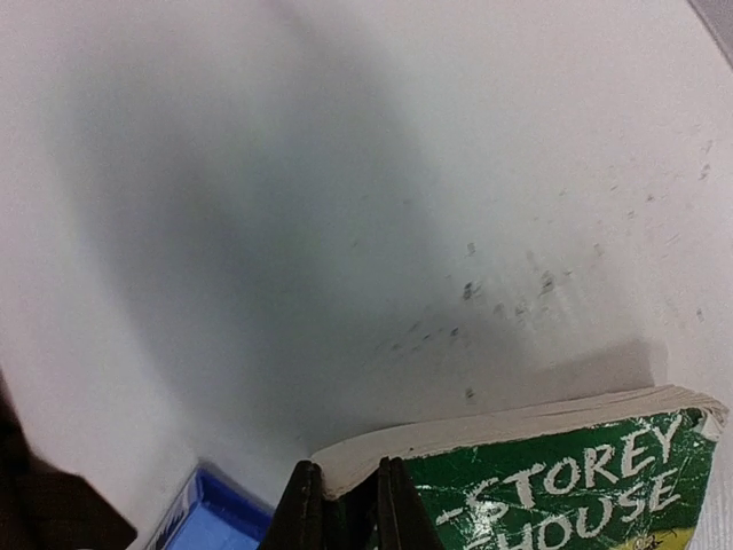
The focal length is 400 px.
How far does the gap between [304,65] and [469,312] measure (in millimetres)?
96

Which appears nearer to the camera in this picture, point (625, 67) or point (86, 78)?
point (625, 67)

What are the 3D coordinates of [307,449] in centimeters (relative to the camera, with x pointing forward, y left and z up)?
(12.8, 1.8, -6.0)

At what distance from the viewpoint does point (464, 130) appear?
11.3cm

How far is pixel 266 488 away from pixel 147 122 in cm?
14.4

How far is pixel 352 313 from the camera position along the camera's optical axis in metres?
0.122

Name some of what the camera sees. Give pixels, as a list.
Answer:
- Storey book (550, 481)

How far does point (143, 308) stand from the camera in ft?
0.430

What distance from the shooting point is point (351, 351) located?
12.3 centimetres

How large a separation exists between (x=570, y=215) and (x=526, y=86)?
0.044 meters

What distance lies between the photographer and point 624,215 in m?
0.109

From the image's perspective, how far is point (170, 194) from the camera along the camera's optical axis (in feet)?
0.415

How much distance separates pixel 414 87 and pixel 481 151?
0.029 m

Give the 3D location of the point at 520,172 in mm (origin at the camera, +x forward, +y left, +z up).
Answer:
(112, -50, 32)

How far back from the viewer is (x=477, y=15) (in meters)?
0.109

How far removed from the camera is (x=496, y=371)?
118 millimetres

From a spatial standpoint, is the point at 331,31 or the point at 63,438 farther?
the point at 63,438
